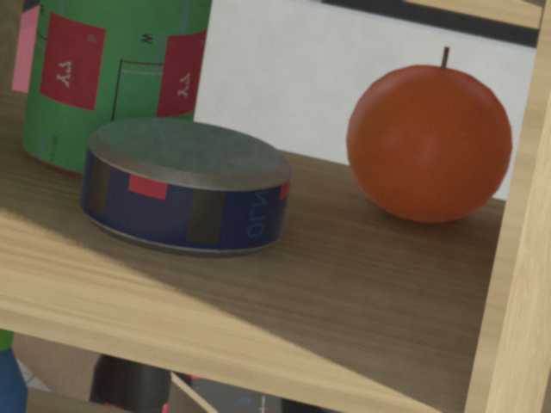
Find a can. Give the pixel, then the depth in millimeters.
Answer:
[185,188], 934 millimeters

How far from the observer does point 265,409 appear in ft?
4.985

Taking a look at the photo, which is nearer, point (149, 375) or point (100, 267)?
point (100, 267)

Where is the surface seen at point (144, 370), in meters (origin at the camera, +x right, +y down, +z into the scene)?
(-0.076, 0.094, 1.366)

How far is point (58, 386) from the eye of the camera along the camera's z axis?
1.582 meters

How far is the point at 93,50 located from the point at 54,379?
2.025 feet

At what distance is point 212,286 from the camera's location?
36.08 inches

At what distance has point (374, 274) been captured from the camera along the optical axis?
96.3 cm

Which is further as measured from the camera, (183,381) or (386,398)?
(183,381)

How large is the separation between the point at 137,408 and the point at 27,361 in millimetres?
272

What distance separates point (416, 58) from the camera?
6.753 ft

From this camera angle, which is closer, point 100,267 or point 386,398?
point 386,398

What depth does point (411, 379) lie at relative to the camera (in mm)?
856

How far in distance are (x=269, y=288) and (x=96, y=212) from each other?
0.081 meters

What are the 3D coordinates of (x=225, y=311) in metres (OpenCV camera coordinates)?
(-0.019, 0.040, 0.892)

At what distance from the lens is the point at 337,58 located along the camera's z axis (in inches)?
81.70

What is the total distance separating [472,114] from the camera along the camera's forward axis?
3.320 ft
